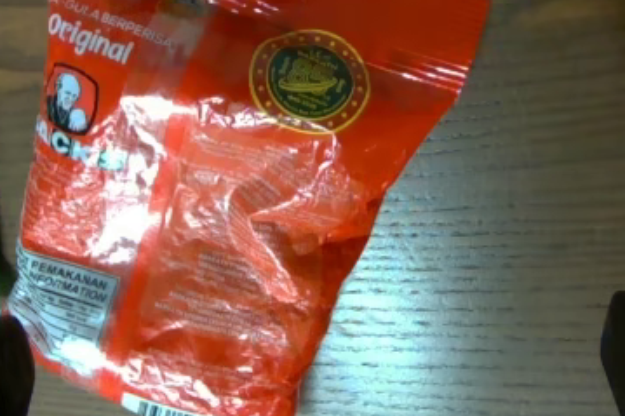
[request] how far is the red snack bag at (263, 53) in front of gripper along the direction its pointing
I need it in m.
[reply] About 0.061m along the axis.
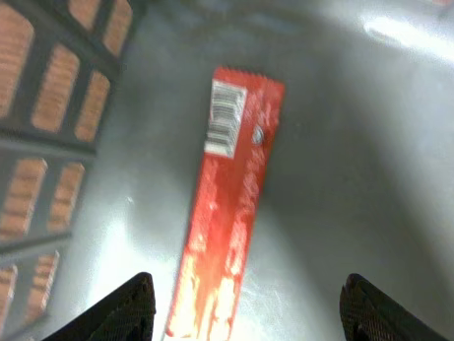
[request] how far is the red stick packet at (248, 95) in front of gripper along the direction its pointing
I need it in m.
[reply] About 0.082m along the axis.
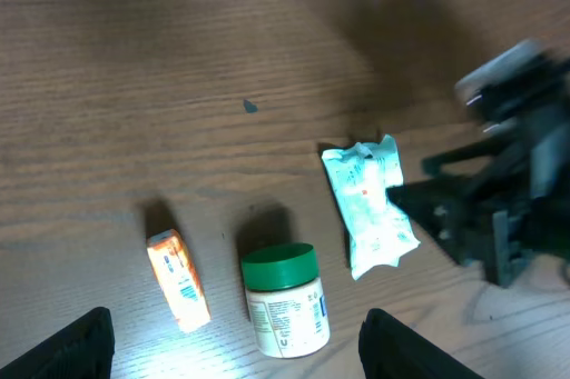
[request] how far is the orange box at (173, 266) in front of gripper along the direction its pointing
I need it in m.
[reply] About 0.155m along the axis.
